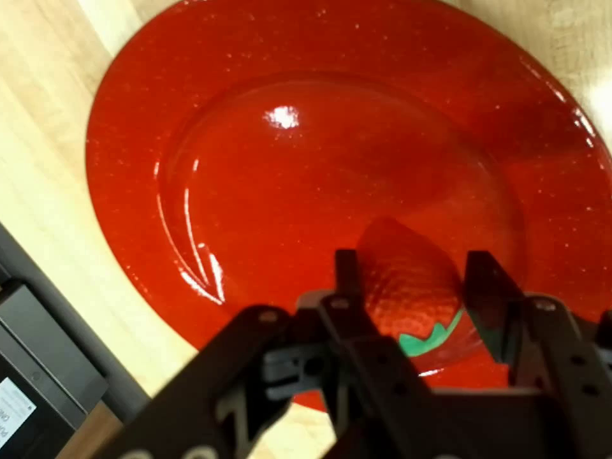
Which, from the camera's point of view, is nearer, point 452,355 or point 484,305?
point 484,305

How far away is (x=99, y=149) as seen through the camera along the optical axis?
0.240 m

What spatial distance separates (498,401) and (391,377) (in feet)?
0.073

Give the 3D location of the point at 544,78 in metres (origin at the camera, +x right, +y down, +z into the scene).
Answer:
(0.079, -0.050, 0.152)

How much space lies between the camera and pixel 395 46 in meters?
0.165

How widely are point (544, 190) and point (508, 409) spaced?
0.118m

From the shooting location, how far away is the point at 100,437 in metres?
2.674

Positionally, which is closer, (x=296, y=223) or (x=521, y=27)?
(x=521, y=27)

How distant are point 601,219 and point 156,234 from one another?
0.223m

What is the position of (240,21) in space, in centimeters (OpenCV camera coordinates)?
(-2.4, -7.8, 17.7)

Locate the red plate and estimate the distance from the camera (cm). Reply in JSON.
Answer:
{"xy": [303, 185], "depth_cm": 23.4}

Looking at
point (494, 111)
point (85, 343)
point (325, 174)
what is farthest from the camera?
point (85, 343)

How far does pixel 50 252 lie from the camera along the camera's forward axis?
351 mm

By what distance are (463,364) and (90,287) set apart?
0.895ft

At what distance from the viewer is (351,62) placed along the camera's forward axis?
17.9 centimetres

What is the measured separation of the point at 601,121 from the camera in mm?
174

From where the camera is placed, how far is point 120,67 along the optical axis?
20.6 centimetres

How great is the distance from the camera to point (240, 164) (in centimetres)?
23.9

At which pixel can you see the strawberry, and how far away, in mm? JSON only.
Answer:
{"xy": [409, 303], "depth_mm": 156}
